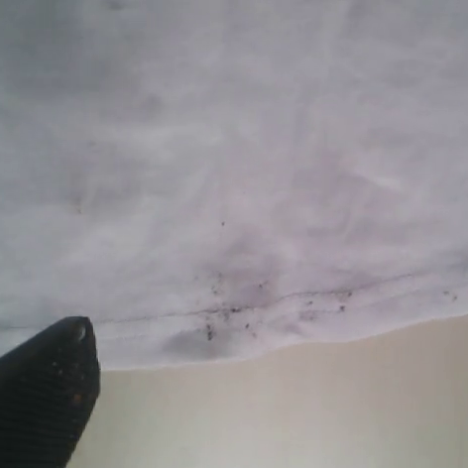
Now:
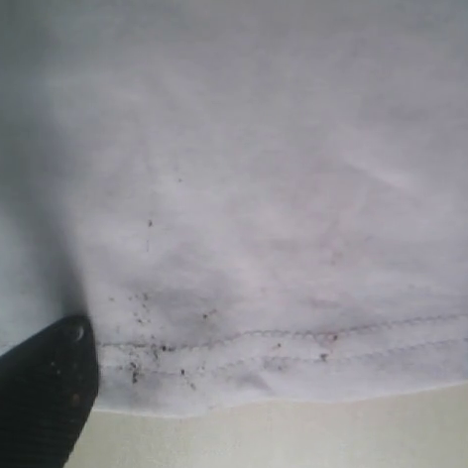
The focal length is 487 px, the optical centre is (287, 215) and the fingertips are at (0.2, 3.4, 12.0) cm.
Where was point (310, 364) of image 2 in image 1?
[333, 314]
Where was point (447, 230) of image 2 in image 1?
[423, 214]
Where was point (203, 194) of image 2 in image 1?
[258, 201]
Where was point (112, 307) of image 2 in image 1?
[196, 285]
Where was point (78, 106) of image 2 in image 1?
[173, 147]
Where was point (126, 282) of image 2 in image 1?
[206, 265]
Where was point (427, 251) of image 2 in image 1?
[410, 229]
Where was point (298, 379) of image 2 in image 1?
[325, 325]
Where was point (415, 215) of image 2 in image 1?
[402, 206]
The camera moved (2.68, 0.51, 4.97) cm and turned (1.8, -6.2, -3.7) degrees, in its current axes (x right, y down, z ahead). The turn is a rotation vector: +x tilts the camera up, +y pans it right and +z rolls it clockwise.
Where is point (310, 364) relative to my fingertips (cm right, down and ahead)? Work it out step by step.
In image 1: (333, 314)
Lens distortion: small
Without the rotation = (333, 314) rotated by (-1.8, 6.2, 3.7) degrees = (380, 336)
Parallax in x = 380 − 310 = 70 px
Pixels from centre = 380 − 287 = 93 px
Depth = (focal length × move right − pixels from centre × move ahead) / parallax = (487 × 2.68 − 93 × 4.97) / 70 = (1305.16 − 462.21) / 70 = 842.95 / 70 = 12.0 cm
Right of the camera = (x − centre x) × depth / focal length = (310 − 287) × 12.0 / 487 = 0.6 cm
Down from the camera = (y − centre y) × depth / focal length = (364 − 215) × 12.0 / 487 = 3.7 cm
Offset = (right, down, depth) − fingertips = (0.6, 3.7, 12.0) − (0.2, 3.4, 12.0) = (0.4, 0.3, 0.0) cm
Is that point where the fingertips would close? yes
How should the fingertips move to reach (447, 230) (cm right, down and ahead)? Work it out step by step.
In image 1: (423, 214)
Lens distortion: small
Without the rotation = (423, 214) rotated by (-1.8, 6.2, 3.7) degrees = (481, 240)
Parallax in x = 481 − 447 = 34 px
Pixels from centre = 481 − 287 = 194 px
Depth = (focal length × move right − pixels from centre × move ahead) / parallax = (487 × 2.68 − 194 × 4.97) / 34 = (1305.16 − 964.18) / 34 = 340.98 / 34 = 10.0 cm
Right of the camera = (x − centre x) × depth / focal length = (447 − 287) × 10.0 / 487 = 3.3 cm
Down from the camera = (y − centre y) × depth / focal length = (230 − 215) × 10.0 / 487 = 0.3 cm
Offset = (right, down, depth) − fingertips = (3.3, 0.3, 10.0) − (0.2, 3.4, 12.0) = (3.1, -3.1, -2.0) cm
Is that point where the fingertips would close? no
